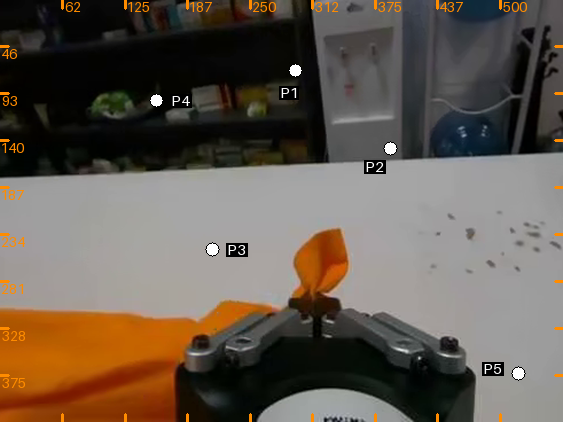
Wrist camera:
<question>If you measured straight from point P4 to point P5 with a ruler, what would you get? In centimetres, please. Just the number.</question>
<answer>197</answer>
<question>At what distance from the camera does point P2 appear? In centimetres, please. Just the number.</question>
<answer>150</answer>
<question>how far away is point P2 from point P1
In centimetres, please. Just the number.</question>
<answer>61</answer>
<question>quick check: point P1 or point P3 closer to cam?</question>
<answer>point P3</answer>
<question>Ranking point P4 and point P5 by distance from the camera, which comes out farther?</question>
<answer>point P4</answer>
